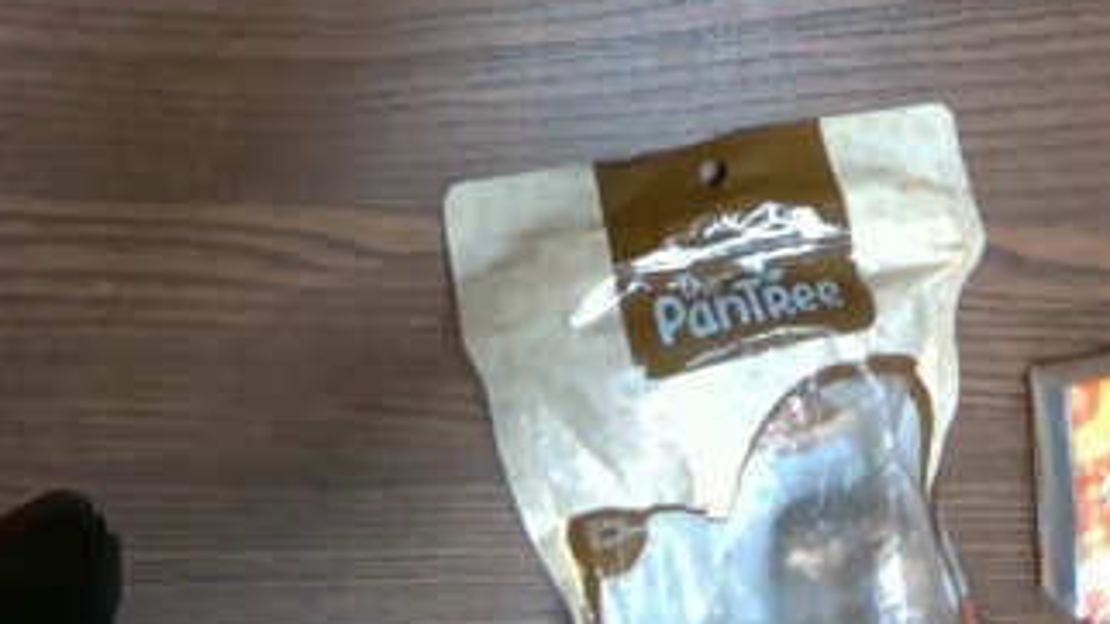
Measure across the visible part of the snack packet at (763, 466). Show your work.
Physical span ≈ 12.6 cm
Endpoints: (515, 498), (939, 445)
Span in the image = √((939 - 515)² + (498 - 445)²) = 427 px
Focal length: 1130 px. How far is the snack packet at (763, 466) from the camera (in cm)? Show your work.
Distance = focal length · physical span / span in the image = 1130 · 12.6 / 427 = 33.3 cm
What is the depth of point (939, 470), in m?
0.35
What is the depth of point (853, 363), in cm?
31.2
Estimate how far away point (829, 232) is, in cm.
32.0
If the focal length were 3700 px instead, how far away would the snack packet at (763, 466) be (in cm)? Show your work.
Distance = focal length · physical span / span in the image = 3700 · 12.6 / 427 = 109.2 cm
